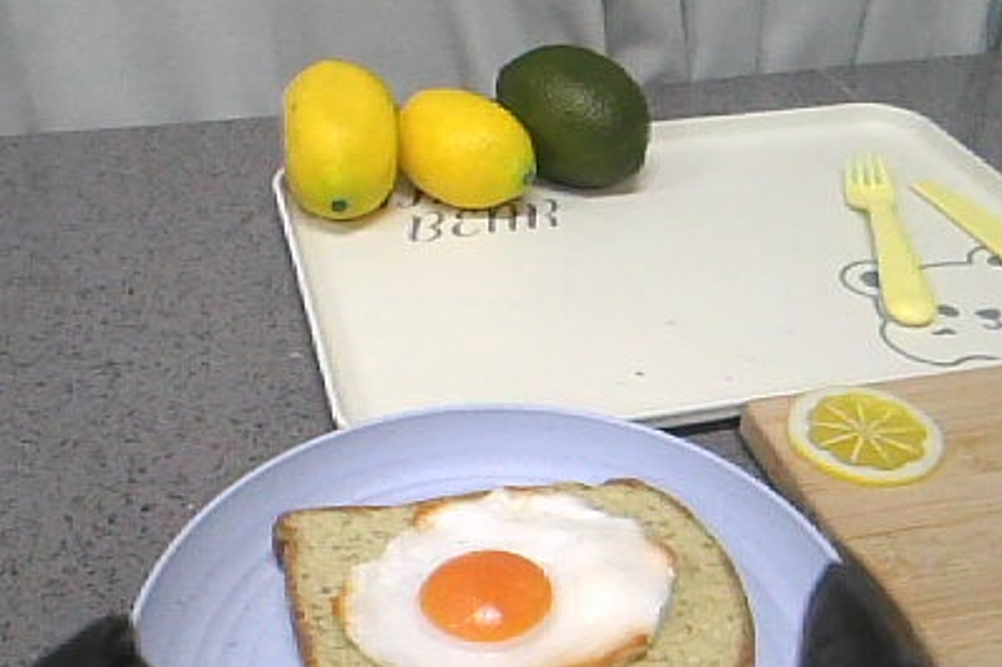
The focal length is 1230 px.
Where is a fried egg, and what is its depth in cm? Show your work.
Position in the image: (512, 597)
Endpoints: (341, 596), (668, 596)
Span in the image = 668 − 341 = 327 px
Physical span ≈ 10.1 cm
Depth = focal length × physical span ÷ span in the image = 1230 × 10.1 ÷ 327 = 38.0 cm
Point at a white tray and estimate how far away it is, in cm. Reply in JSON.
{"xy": [691, 293], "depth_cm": 57.9}
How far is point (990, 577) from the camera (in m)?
0.411
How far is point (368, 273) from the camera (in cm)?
58.8
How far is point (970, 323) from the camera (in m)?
0.561
